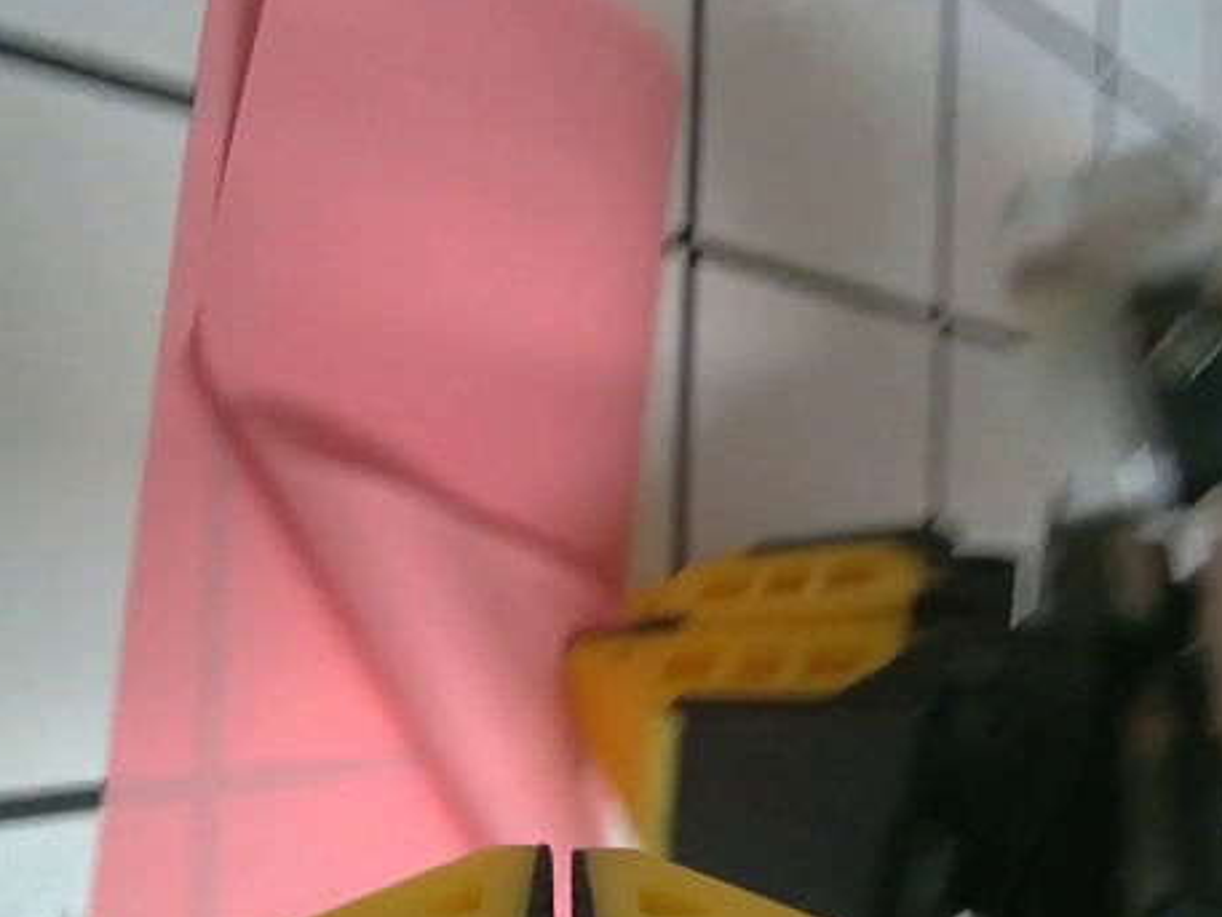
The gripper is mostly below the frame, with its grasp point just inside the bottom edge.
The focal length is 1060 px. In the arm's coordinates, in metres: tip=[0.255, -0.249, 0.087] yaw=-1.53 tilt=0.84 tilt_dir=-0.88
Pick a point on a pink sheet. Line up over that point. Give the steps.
Pink sheet: at (402, 380)
Going straight down, the gripper lands at: (196, 744)
Error right in the picture ≈ 0.035 m
Error up in the picture ≈ 0.057 m
Picture right, in the arm's axes = (cos(yaw), sin(yaw)) = (cos(-1.53), sin(-1.53)) = (0.041, -0.999)
Picture up, in the arm's axes = (-sin(yaw), cos(yaw)) = (0.999, 0.041)
Move = error right · picture right + error up · picture up = 0.035 · (0.041, -0.999) + 0.057 · (0.999, 0.041) = (0.058, -0.033) m
New position = tip + move = (0.255, -0.249) + (0.058, -0.033) = (0.313, -0.282) m
Distance to move = √(0.058² + (-0.033)²) = 0.067 m
Lined up already (within 0.02 m)? 0.067 ≥ 0.02, so no
